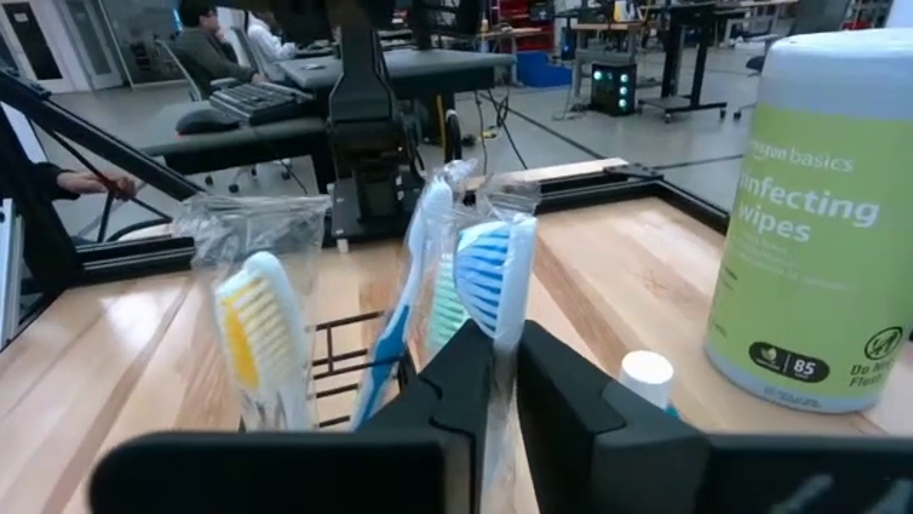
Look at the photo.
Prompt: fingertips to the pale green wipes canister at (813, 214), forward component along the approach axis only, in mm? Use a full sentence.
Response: Measured along the approach axis, the fingertips are short of the pale green wipes canister at (813, 214) by 141 millimeters.

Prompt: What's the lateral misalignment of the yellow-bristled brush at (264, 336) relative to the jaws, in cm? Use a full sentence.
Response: The arm's lateral step to align the jaws with the yellow-bristled brush at (264, 336) is 5.2 centimeters to the left.

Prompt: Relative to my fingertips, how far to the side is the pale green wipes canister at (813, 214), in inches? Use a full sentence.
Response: The TCP must translate sideways to align with the pale green wipes canister at (813, 214), by 7.1 inches to the right.

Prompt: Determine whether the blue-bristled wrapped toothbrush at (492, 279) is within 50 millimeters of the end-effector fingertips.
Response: Yes

